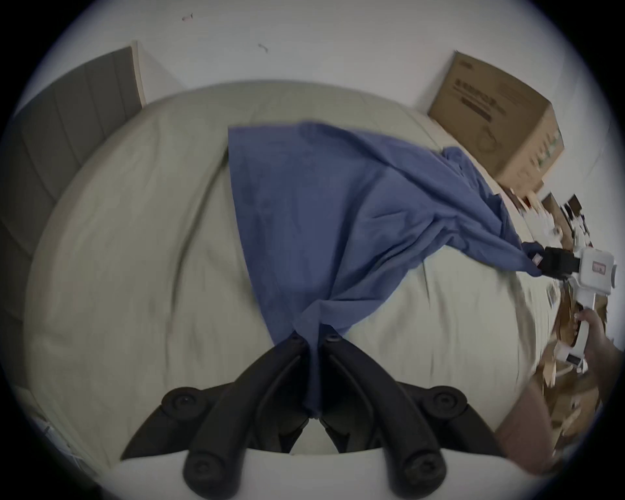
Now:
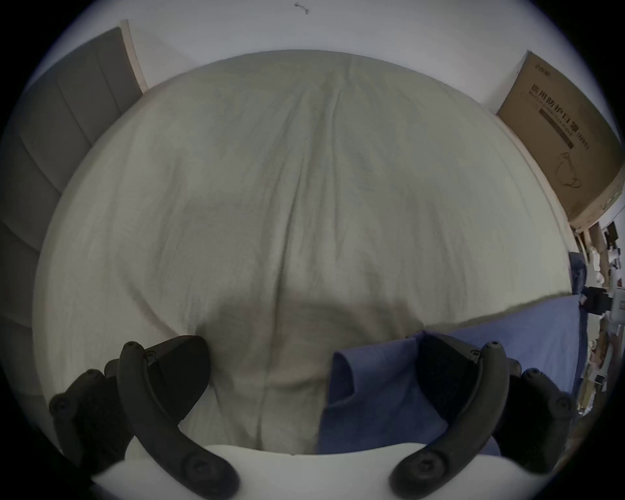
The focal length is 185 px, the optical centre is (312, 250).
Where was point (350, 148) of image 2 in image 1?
[263, 120]
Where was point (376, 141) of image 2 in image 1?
[274, 117]
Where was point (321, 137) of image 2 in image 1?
[253, 118]
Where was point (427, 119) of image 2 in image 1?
[310, 109]
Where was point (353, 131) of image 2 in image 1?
[266, 115]
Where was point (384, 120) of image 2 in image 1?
[282, 111]
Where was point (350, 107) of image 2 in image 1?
[269, 108]
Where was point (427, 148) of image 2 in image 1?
[299, 117]
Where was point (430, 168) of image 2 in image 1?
[296, 123]
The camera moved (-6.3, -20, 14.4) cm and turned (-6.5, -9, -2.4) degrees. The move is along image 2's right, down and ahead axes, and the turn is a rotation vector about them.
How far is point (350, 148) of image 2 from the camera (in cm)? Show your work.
Same point in image 1: (263, 120)
Lens distortion: too large to triangulate
Estimated depth ≈ 10.9 cm
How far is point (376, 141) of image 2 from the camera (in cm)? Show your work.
Same point in image 1: (274, 117)
Lens distortion: too large to triangulate
Estimated depth ≈ 11.2 cm
